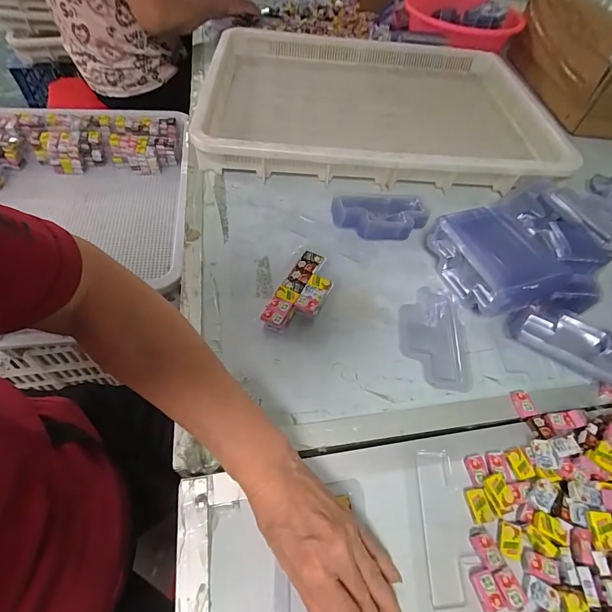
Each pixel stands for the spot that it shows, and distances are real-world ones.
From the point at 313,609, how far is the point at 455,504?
0.15m

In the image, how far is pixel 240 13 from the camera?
936 millimetres

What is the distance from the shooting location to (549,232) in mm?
471

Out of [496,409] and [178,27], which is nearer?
[496,409]

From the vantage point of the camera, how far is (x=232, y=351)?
410mm

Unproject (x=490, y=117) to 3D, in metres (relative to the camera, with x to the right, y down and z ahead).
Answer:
(0.371, -0.379, 0.736)

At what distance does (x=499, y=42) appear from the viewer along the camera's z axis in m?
0.85

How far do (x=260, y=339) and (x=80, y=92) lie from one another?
123.8 cm

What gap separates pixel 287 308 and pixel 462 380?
21.2 centimetres

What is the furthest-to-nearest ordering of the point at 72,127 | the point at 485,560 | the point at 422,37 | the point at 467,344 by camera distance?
the point at 422,37 > the point at 72,127 > the point at 467,344 > the point at 485,560

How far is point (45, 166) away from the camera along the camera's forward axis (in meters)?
0.70

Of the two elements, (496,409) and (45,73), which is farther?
(45,73)

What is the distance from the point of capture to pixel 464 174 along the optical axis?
1.945ft

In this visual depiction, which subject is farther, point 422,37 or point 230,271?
point 422,37

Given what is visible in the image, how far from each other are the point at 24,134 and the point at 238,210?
0.49 m

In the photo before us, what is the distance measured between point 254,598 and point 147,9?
103.3cm

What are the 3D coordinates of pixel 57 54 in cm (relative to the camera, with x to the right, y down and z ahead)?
(-76.5, -77.5, 112.7)

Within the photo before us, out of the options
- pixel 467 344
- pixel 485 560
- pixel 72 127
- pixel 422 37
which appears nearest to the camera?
pixel 485 560

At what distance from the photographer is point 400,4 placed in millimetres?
972

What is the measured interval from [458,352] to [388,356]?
8.7 centimetres

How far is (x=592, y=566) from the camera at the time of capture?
297mm

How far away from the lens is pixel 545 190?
567mm

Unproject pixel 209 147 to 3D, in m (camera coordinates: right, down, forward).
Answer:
(-0.141, -0.232, 0.536)
